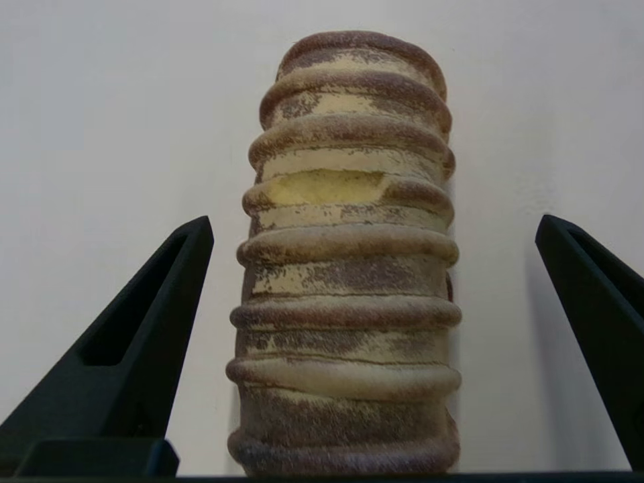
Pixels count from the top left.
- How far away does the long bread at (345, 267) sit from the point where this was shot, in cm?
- 10.4 centimeters.
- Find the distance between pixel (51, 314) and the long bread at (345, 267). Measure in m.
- 0.143 meters.
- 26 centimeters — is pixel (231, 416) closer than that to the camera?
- Yes.
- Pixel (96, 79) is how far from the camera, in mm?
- 206 millimeters.
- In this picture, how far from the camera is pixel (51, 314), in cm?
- 18.3 centimeters.
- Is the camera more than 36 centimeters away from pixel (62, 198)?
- No.
